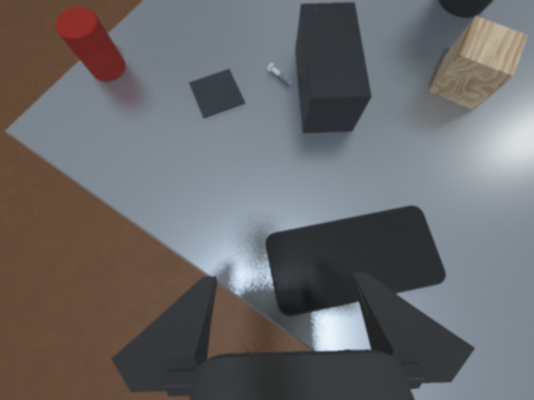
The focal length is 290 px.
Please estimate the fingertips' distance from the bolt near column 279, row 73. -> 25.1 cm.
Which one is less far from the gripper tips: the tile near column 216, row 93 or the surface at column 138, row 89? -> The tile near column 216, row 93.
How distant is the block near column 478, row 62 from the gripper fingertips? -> 28.4 cm.
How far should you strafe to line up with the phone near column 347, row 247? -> 6.7 cm to the right.
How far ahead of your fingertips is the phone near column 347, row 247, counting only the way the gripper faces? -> 9.0 cm.
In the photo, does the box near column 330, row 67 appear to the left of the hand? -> No.
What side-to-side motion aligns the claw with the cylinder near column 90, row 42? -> 17.8 cm to the left.
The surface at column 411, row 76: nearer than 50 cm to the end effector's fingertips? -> Yes.
